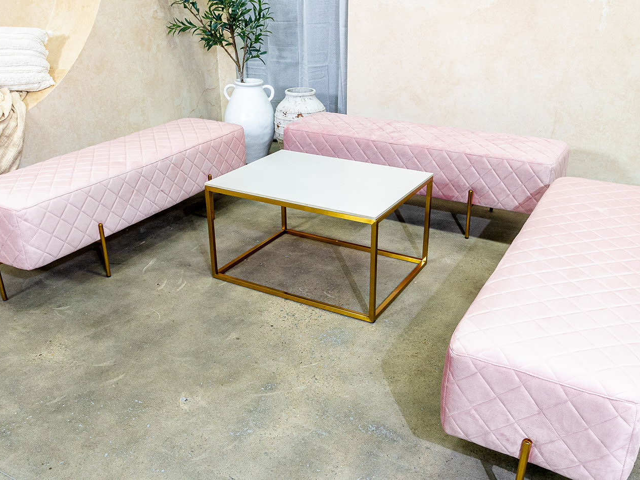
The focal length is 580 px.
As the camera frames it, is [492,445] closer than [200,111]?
Yes

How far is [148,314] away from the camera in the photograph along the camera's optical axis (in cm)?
220

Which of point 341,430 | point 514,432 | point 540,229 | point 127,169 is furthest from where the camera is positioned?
point 127,169

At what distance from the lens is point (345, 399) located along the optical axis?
1.75m

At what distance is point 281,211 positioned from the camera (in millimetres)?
2947

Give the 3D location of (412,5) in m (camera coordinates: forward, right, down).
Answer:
(3.37, 0.54, -1.36)

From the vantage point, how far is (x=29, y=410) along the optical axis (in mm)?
1727

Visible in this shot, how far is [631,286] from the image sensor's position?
1.59 m

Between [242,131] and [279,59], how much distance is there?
1.23 m

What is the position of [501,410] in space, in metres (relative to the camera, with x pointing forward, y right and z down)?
(1.34, 0.42, 0.39)

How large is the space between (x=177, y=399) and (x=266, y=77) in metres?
3.00

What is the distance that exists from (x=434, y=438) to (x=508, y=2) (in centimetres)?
246

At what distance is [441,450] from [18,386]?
1.31 metres

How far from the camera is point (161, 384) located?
6.00 ft

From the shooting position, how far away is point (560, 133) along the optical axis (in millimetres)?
3198

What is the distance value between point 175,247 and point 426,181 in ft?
4.00

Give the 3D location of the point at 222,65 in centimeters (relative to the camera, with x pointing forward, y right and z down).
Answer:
(438, -74, -131)

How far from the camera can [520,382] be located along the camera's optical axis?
130 centimetres

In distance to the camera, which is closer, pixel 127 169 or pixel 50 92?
pixel 127 169

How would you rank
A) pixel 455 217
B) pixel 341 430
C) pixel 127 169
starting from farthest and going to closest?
pixel 455 217, pixel 127 169, pixel 341 430

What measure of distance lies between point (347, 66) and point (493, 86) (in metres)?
1.00

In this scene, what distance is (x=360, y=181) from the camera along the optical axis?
2379mm
